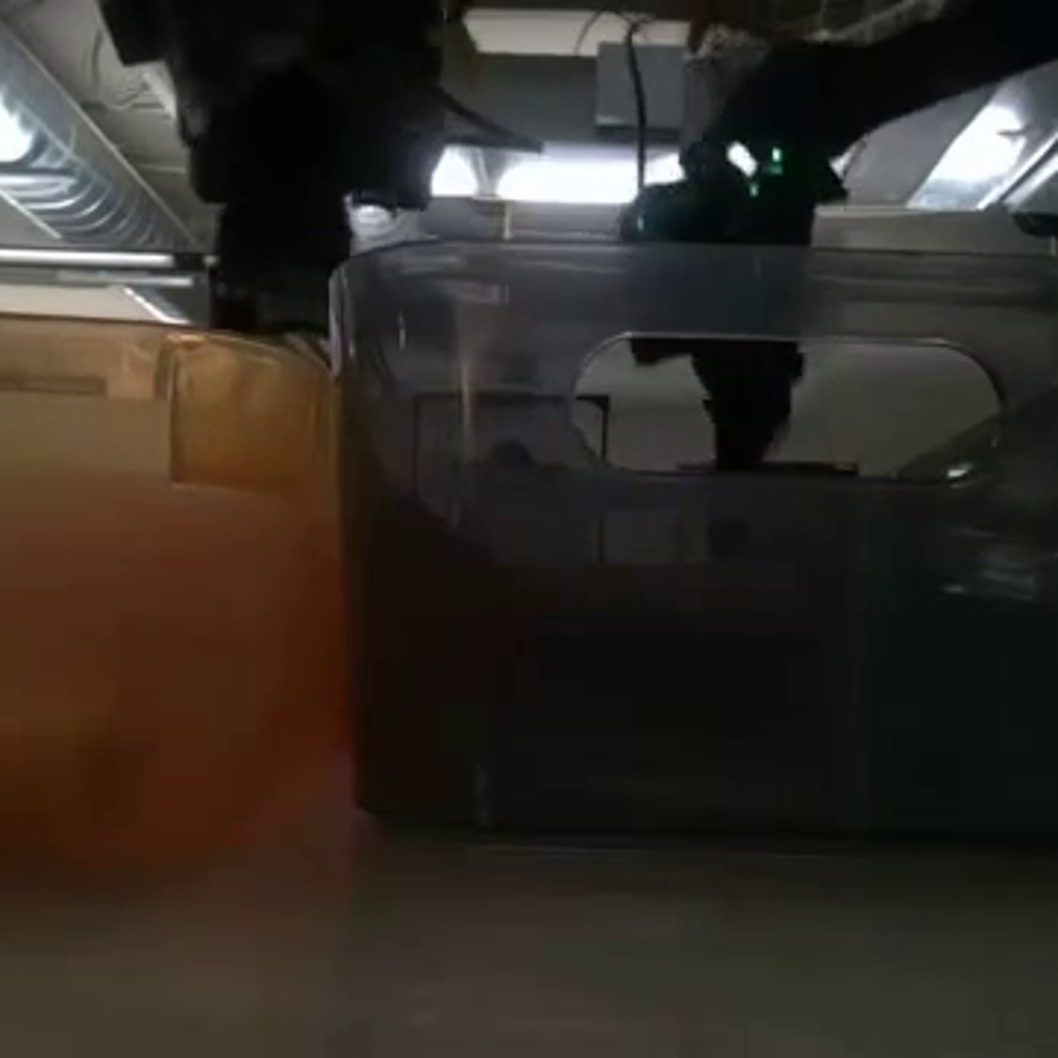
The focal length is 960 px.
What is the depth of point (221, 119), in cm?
36.7
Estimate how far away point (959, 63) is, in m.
0.556
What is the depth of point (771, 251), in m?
0.601
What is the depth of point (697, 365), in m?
0.573
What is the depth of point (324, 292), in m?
0.400
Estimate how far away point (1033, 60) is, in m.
0.556
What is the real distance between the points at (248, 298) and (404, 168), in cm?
10.2
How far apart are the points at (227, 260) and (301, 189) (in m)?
0.058
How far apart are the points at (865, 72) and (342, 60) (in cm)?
31.6
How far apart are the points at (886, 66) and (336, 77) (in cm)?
35.1
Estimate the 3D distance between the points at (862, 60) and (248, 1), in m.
0.384
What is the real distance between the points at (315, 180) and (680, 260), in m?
0.322
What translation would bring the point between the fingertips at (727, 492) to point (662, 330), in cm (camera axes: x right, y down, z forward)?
-4.1, -10.3, 0.1
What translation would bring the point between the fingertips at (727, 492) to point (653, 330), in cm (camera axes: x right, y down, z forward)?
-4.6, -10.3, 0.2
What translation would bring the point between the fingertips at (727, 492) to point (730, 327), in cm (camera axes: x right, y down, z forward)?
-1.0, -8.8, -7.9
